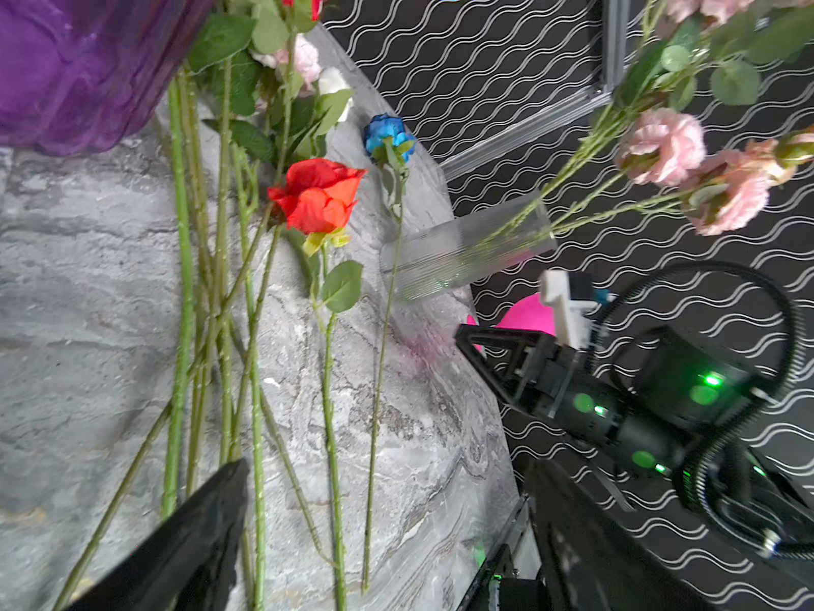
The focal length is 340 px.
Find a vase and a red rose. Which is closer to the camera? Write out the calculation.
Vase: at (488, 240), depth ≈ 39.5 cm
Red rose: at (315, 200), depth ≈ 25.2 cm
Depths: 25.2 < 39.5
Closer: red rose
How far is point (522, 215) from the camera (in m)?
0.379
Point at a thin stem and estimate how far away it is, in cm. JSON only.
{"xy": [78, 571], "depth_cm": 13.8}
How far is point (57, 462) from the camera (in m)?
0.144
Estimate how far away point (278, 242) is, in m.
0.294
